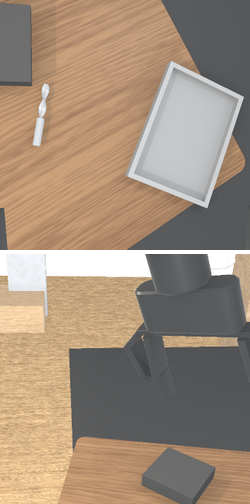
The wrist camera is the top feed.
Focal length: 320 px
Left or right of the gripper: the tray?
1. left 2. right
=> 2.
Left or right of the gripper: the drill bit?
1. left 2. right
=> 1.
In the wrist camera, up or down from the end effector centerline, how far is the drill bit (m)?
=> Up by 0.008m.
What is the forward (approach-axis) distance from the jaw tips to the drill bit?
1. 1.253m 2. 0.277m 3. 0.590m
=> 2.
